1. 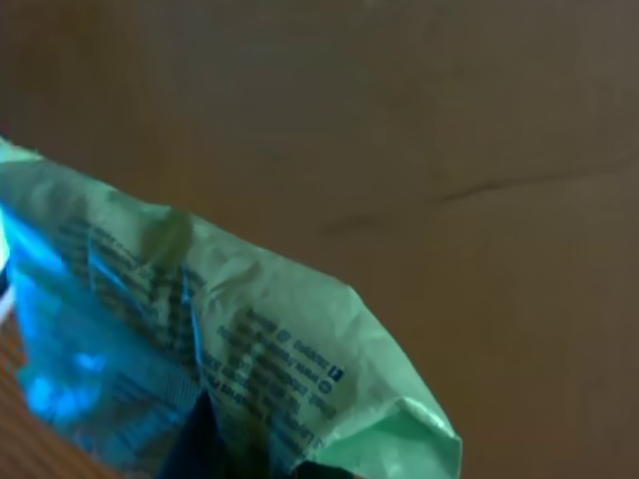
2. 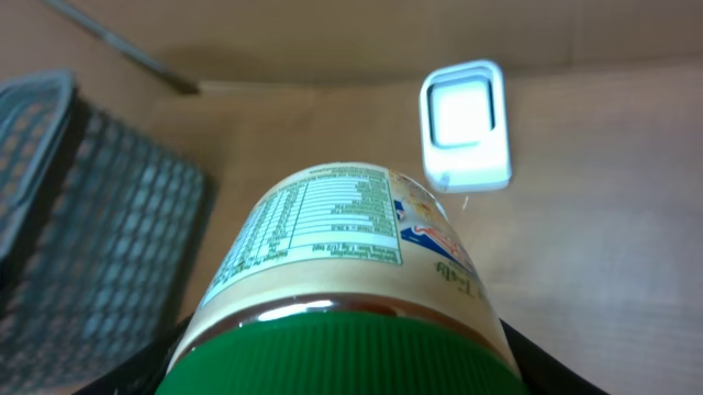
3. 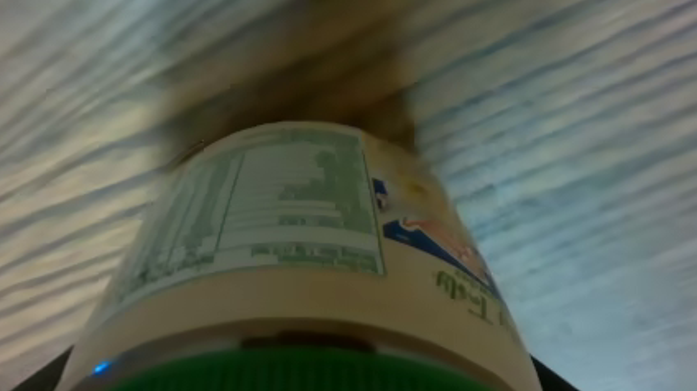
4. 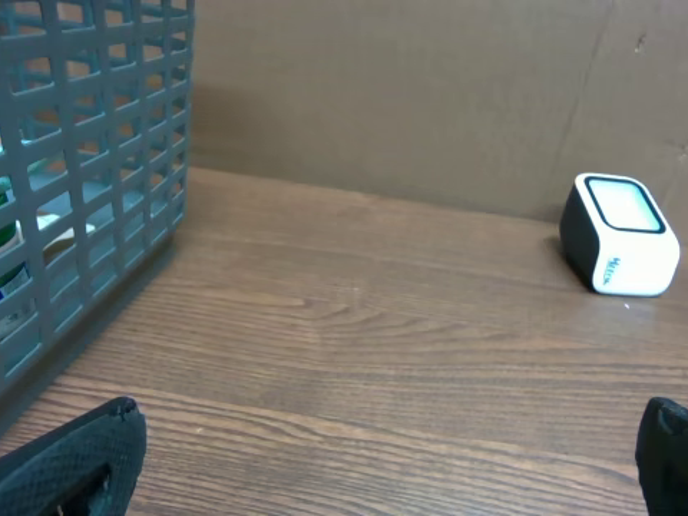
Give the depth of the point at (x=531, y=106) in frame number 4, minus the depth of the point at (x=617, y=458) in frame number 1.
20.4cm
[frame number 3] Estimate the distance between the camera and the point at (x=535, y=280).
14.3cm
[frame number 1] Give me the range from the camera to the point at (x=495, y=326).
28.4cm
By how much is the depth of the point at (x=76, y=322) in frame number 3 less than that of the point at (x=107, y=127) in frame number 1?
7.2cm
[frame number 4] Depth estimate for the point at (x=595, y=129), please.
54.2cm
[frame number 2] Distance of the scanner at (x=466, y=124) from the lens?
38.9cm
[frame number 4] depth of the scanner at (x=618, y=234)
44.0cm
